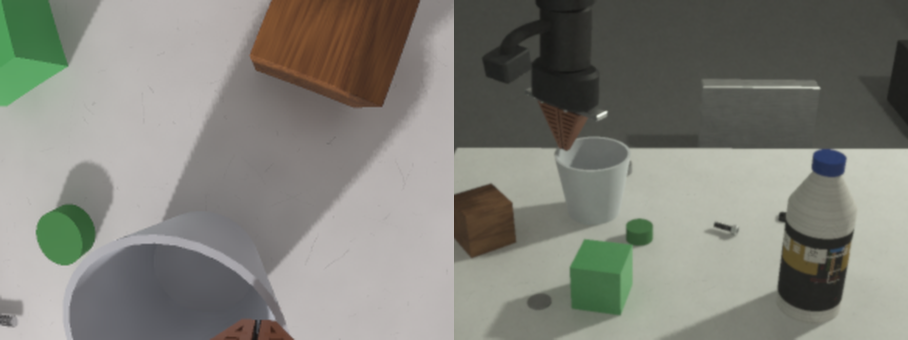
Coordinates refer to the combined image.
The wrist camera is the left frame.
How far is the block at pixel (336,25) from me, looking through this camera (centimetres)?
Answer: 12.6 cm or so.
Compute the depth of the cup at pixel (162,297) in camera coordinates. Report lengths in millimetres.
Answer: The cup at pixel (162,297) sits about 199 mm away.
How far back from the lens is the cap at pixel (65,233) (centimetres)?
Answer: I'd estimate 19.1 cm.
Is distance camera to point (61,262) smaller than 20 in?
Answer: yes
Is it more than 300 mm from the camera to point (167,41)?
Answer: no
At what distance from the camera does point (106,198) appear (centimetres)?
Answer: About 20.3 cm.
